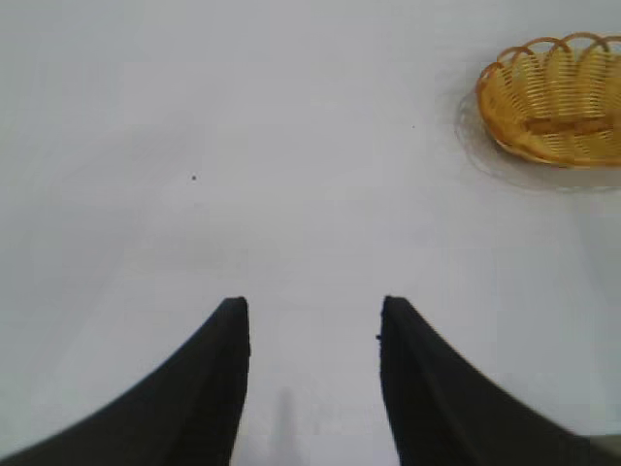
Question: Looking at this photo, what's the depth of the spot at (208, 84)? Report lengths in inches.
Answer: Approximately 16.5 inches

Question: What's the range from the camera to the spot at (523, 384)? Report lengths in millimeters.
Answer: Approximately 320 millimeters

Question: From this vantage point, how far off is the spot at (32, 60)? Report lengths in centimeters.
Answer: Approximately 42.8 centimeters

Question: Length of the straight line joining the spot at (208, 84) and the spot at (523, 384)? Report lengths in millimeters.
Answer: Approximately 326 millimeters

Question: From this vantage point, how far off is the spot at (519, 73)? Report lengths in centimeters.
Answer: Approximately 40.6 centimeters

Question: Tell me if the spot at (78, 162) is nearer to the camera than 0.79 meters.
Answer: Yes

